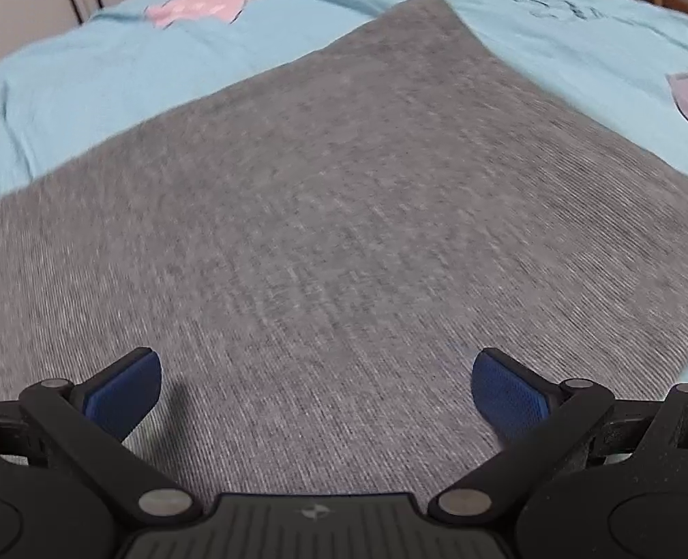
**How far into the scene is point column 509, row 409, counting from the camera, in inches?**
Around 4.3 inches.

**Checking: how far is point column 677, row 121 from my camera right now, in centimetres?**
Depth: 22.0 centimetres.

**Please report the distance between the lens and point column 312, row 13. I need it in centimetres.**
34.4 centimetres from the camera.

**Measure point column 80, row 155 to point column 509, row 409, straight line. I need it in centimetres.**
Just about 26.2 centimetres.

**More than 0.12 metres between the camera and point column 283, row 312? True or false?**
true

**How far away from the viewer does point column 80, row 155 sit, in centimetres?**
The camera is 25.8 centimetres from point column 80, row 155.

